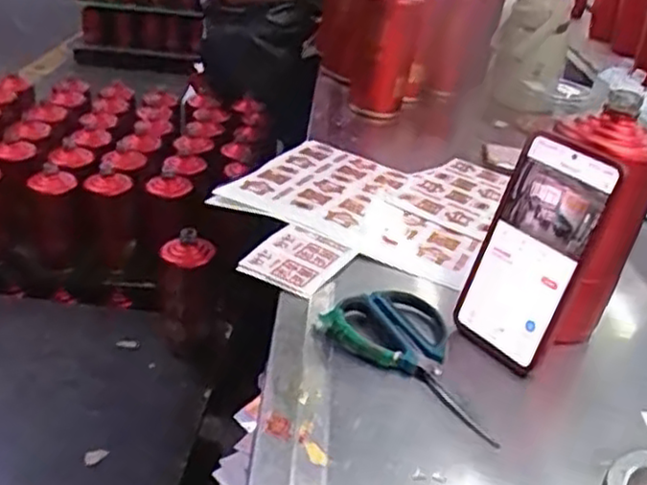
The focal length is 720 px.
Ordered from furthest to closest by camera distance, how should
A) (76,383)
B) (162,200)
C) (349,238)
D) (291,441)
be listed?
1. (162,200)
2. (76,383)
3. (349,238)
4. (291,441)

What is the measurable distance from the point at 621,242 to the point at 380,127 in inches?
20.69

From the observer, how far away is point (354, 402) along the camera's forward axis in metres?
0.481

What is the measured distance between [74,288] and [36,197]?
174 millimetres

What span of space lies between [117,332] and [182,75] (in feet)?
6.144

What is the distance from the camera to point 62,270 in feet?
4.115

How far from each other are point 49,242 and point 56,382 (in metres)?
0.355

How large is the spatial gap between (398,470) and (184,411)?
23.34 inches

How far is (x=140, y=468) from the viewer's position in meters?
0.908

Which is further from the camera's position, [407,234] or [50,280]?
[50,280]

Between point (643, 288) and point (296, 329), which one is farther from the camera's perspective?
point (643, 288)

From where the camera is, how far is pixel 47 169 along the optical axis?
4.014 feet

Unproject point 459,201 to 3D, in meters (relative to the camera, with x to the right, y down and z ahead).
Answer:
(0.153, -0.046, 0.798)

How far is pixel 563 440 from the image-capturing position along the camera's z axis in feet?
1.556

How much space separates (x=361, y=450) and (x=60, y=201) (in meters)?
0.977

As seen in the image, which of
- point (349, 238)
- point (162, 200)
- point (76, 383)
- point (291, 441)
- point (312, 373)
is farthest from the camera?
point (162, 200)

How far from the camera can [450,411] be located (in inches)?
19.11

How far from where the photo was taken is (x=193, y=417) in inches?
38.10

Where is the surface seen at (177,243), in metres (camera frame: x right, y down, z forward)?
(-0.212, 0.002, 1.047)

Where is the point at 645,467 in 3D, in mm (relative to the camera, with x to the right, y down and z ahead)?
(197, 137, 432)

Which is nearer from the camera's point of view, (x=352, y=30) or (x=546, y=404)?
(x=546, y=404)

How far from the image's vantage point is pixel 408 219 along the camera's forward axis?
746 millimetres

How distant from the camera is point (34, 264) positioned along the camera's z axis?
4.120 ft
